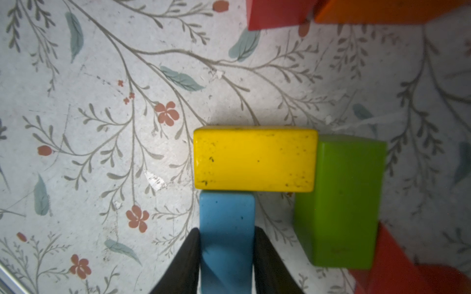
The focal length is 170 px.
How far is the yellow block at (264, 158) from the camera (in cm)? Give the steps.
True size ≈ 5.7 cm
Opposite edges: (193, 156), (316, 160)
Apparent size = √((316 - 193)² + (160 - 156)²) = 123 px
Distance from the camera = focal length · true size / apparent size = 170 · 5.7 / 123 = 7.9 cm
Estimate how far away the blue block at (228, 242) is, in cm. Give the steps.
True size ≈ 2.7 cm
Opposite edges: (200, 242), (253, 243)
Apparent size = √((253 - 200)² + (243 - 242)²) = 53 px
Distance from the camera = focal length · true size / apparent size = 170 · 2.7 / 53 = 8.7 cm
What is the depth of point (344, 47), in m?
0.09
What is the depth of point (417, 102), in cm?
9.6
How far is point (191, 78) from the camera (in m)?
0.10
